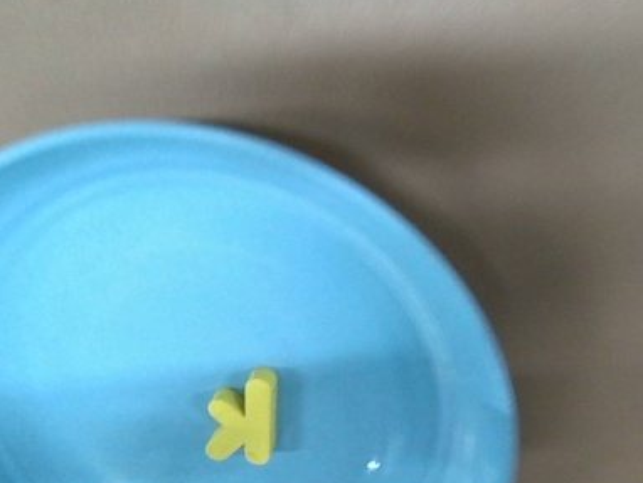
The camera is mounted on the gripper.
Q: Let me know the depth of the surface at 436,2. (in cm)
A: ~17.8 cm
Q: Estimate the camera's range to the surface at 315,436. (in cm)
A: ~21.7 cm
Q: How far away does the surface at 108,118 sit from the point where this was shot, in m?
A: ~0.201 m
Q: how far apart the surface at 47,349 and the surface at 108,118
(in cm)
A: ~7.8 cm
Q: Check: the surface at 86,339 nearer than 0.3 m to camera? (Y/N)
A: Y
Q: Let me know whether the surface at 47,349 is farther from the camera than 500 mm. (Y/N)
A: N
